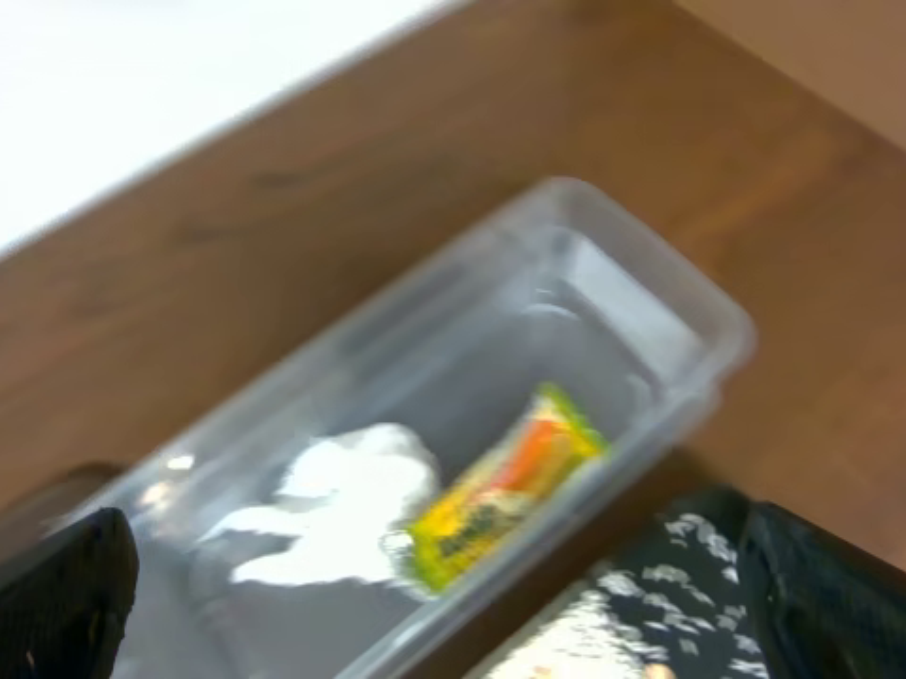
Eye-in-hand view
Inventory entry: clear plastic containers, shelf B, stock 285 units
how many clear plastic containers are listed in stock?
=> The entry lists 285 units in stock.
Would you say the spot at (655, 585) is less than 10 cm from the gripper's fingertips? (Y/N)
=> N.
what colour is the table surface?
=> Brown
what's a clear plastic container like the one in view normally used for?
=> It's normally used for holding or storing small items or food.
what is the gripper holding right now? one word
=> Nothing
